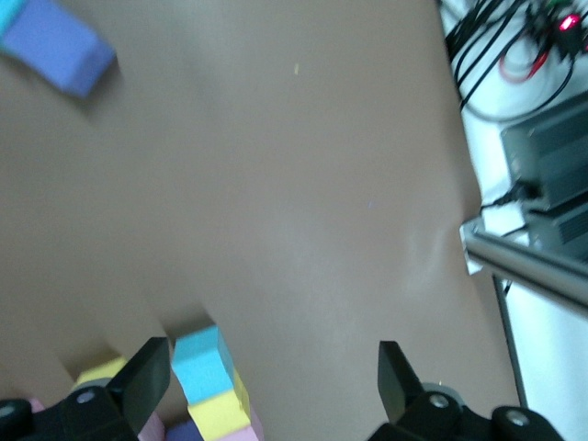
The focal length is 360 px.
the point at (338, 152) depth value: 0.46 meters
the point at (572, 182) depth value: 0.49 meters
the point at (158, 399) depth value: 0.14 meters
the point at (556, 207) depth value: 0.50 meters
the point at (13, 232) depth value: 0.41 meters
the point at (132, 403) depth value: 0.12 meters
